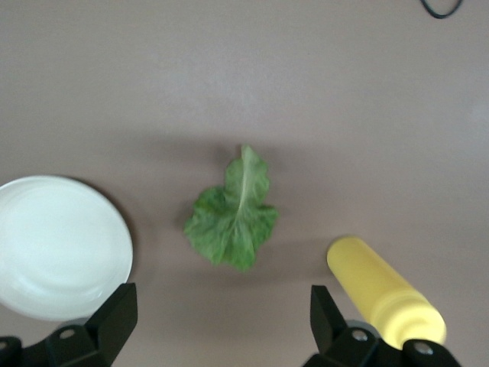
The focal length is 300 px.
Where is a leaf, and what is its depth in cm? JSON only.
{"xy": [230, 223], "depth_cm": 40.0}
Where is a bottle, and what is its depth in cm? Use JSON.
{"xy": [403, 316], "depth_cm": 27.7}
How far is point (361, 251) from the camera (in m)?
0.387
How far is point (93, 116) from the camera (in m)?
0.369
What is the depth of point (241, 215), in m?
0.398
